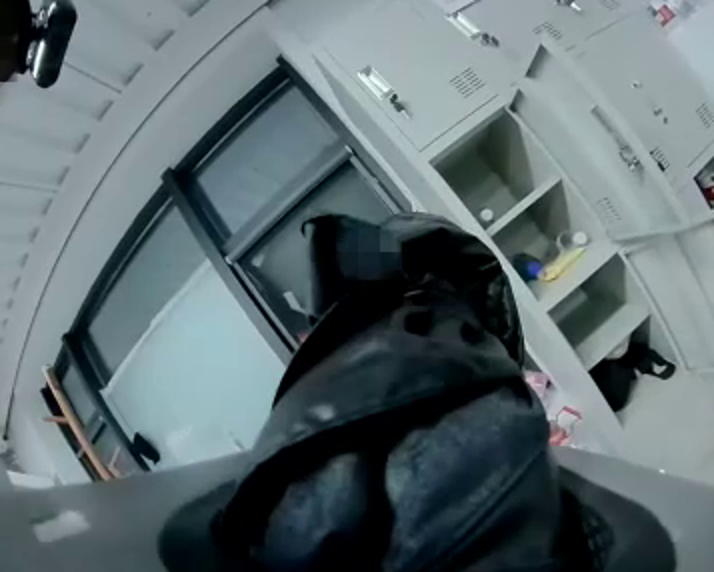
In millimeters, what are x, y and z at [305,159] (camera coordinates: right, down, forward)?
(-302, -705, 1642)

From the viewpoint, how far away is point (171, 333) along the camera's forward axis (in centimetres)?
178.6

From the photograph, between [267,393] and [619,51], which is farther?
[267,393]

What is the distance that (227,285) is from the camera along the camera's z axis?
153.4 cm

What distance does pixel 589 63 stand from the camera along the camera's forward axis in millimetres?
527

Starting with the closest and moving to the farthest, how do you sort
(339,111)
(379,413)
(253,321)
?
(379,413)
(339,111)
(253,321)

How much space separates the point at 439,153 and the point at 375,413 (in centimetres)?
68.8

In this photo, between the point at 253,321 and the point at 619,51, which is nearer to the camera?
the point at 619,51

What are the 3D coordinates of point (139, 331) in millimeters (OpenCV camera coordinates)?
(-1483, 290, 1883)

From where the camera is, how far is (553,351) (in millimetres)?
665

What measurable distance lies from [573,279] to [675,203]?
0.296 m

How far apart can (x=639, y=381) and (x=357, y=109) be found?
112.2cm

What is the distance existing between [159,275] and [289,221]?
3.168 ft

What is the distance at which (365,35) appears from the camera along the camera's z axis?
0.668 meters

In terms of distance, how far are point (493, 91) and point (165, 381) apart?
2.262 meters

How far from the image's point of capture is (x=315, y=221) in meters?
0.101

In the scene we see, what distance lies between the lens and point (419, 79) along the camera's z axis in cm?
64.1

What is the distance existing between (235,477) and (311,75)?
1.462 metres

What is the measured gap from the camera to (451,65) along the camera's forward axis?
2.036 feet

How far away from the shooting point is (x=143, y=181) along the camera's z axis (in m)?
1.601

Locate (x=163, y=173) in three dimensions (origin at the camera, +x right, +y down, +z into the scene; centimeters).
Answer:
(-116.6, -66.1, 165.0)

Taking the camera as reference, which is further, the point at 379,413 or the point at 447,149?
the point at 447,149

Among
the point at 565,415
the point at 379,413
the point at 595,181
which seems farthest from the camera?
the point at 565,415
